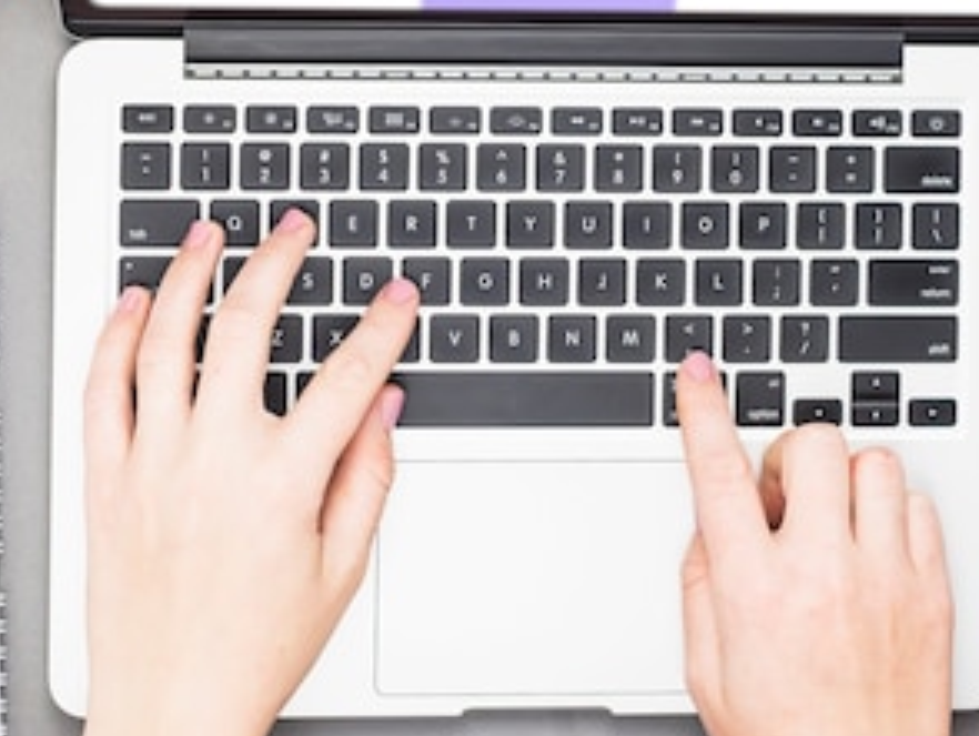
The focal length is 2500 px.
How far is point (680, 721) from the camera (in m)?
0.838
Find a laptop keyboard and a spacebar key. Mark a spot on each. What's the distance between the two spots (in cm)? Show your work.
Laptop keyboard: pixel (591, 248), depth ≈ 81.6 cm
Spacebar key: pixel (527, 401), depth ≈ 81.5 cm
Gap across the image ≈ 5.4 cm
Depth gap = 81.6 - 81.5 = 0.1 cm
Straight-line distance = sqrt(gap across the image^2 + depth gap^2) = sqrt(5.4^2 + 0.1^2) = 5.4 cm
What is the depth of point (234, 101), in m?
0.816
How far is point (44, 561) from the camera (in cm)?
83.3
